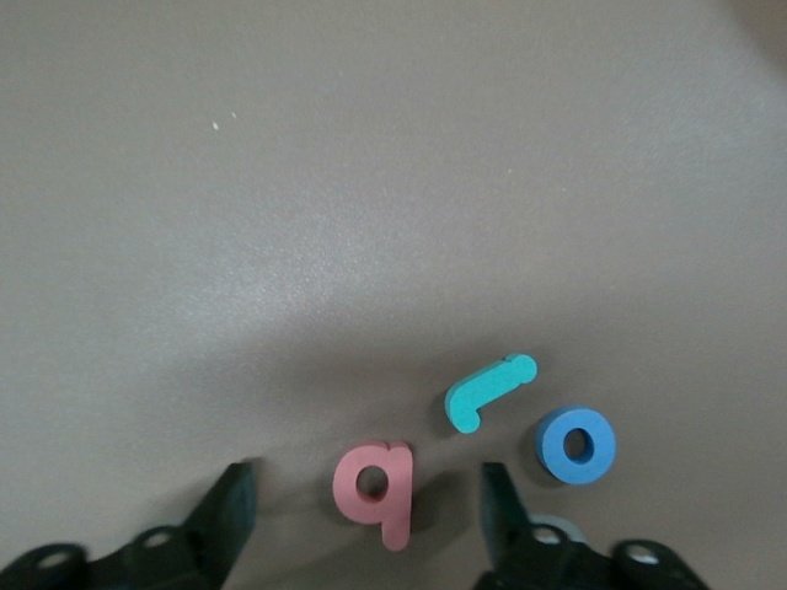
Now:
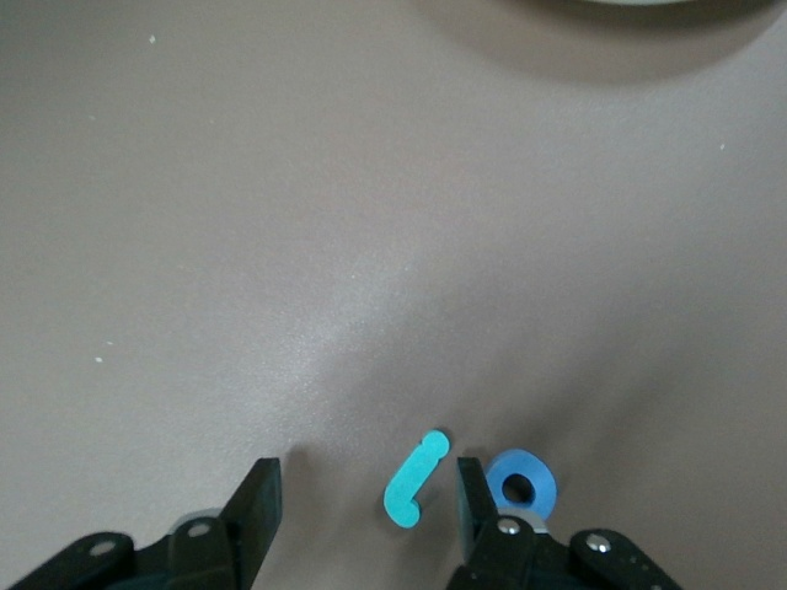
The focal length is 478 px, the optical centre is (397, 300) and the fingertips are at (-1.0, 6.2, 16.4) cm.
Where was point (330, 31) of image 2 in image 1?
out of view
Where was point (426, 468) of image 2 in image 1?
[504, 386]
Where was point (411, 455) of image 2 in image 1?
[495, 367]
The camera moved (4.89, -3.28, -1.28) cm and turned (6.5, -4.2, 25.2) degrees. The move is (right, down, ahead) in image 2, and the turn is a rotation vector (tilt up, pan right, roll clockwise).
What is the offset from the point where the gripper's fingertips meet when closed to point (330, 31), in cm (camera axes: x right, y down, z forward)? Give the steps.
In image 1: out of view, so can't triangulate
Depth by eye ≈ 20.0 cm
Right of the camera = (x − centre x) × depth ÷ focal length = (330 − 397) × 20.0 ÷ 478 = -2.8 cm
Down from the camera = (y − centre y) × depth ÷ focal length = (31 − 300) × 20.0 ÷ 478 = -11.3 cm
Offset = (right, down, depth) − fingertips = (-2.8, -11.3, 20.0) − (-1.0, 6.2, 16.4) = (-1.8, -17.5, 3.6) cm
Between the fingers? no
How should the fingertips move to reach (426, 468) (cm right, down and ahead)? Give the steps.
In image 1: (504, 386)
Lens distortion: small
Without the rotation = (504, 386) rotated by (-6.5, 4.2, -25.2) degrees = (583, 380)
Disparity in x = 583 − 426 = 157 px
Pixels from centre = 583 − 397 = 186 px
Depth = (focal length × move right − pixels from centre × move ahead) ÷ disparity = (478 × 4.89 − 186 × (-1.28)) ÷ 157 = (2337.42 − (-238.08)) ÷ 157 = 2575.5 ÷ 157 = 16.4 cm
Right of the camera = (x − centre x) × depth ÷ focal length = (426 − 397) × 16.4 ÷ 478 = 1.0 cm
Down from the camera = (y − centre y) × depth ÷ focal length = (468 − 300) × 16.4 ÷ 478 = 5.8 cm
Offset = (right, down, depth) − fingertips = (1.0, 5.8, 16.4) − (-1.0, 6.2, 16.4) = (2.0, -0.4, 0.0) cm
Between the fingers? maybe
